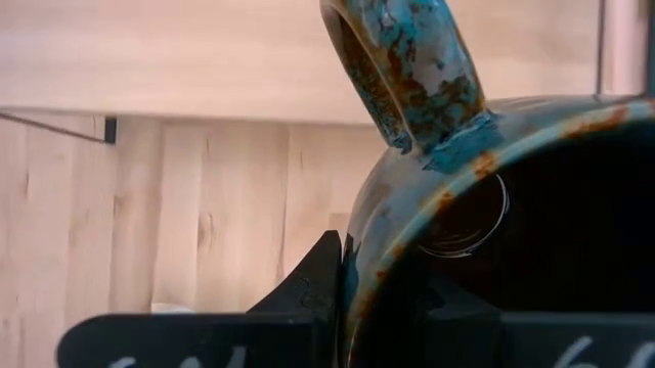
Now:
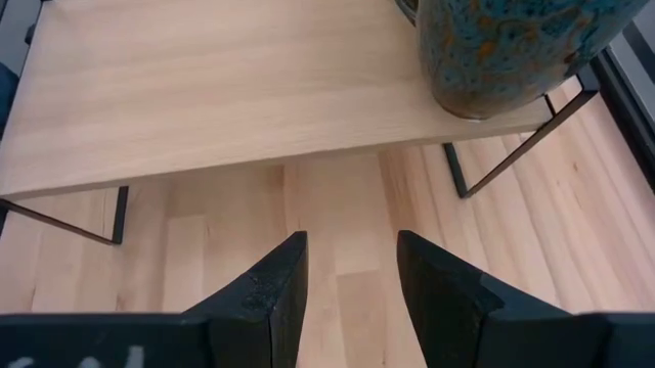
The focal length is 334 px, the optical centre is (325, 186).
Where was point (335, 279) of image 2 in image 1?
[328, 213]
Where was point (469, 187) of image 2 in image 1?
hidden
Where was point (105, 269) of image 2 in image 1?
[100, 166]
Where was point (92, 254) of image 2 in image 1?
[84, 148]
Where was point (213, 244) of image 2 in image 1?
[212, 160]
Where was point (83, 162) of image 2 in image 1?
[76, 83]
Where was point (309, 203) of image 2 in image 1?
[314, 134]
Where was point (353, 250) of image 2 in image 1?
[350, 189]
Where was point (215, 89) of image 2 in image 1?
[233, 14]
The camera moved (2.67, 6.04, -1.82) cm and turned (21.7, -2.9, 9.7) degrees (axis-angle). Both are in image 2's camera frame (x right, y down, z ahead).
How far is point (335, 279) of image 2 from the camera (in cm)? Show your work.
Match in image 1: (328, 213)
Lens distortion: small
Corrected for the turn = (328, 213) rotated by (-21.7, 2.9, -9.7) degrees = (363, 348)
Disparity in y = 348 - 279 = 69 px
Pixels from centre = 348 - 186 = 162 px
Depth = (focal length * move down - pixels from centre * move ahead) / disparity = (334 * 6.04 - 162 * (-1.82)) / 69 = (2017.36 - (-294.84)) / 69 = 2312.2 / 69 = 33.5 cm
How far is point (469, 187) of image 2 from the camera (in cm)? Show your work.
Match in image 1: hidden, so can't triangulate
Depth by eye ≈ 36.2 cm
